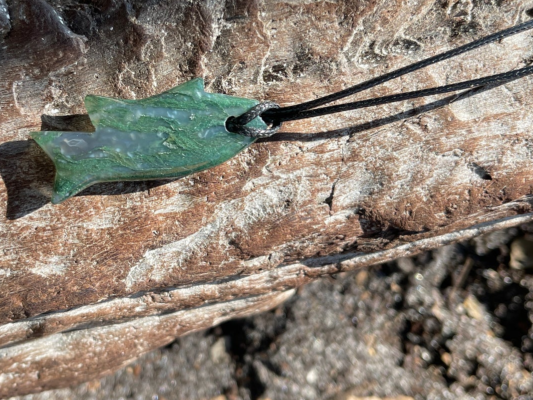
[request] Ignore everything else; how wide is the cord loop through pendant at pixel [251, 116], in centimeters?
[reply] 0.5 centimeters
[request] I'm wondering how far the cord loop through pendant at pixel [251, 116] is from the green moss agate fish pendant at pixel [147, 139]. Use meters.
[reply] 0.019 meters
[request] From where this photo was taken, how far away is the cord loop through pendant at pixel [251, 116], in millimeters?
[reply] 184 millimeters
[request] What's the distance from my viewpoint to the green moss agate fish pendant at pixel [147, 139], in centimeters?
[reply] 18.4 centimeters
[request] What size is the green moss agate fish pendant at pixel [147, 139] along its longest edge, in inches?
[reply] 1.5 inches
